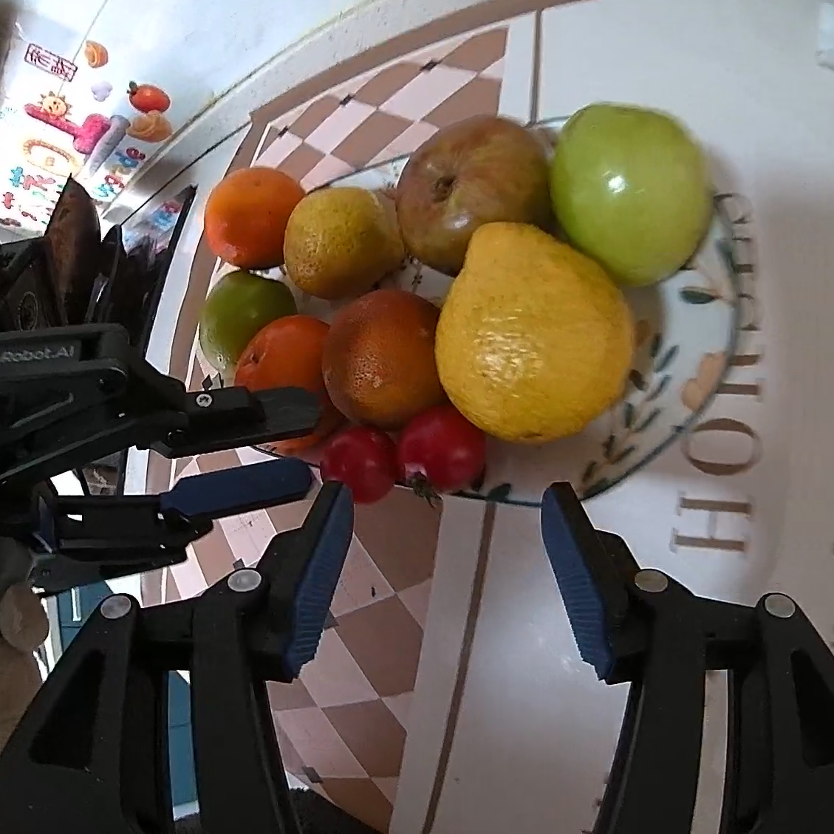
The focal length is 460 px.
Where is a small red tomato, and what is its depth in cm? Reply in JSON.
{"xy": [360, 459], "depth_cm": 15.3}
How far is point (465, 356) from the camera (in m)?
0.13
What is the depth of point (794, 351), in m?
0.13
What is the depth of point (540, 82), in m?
0.22
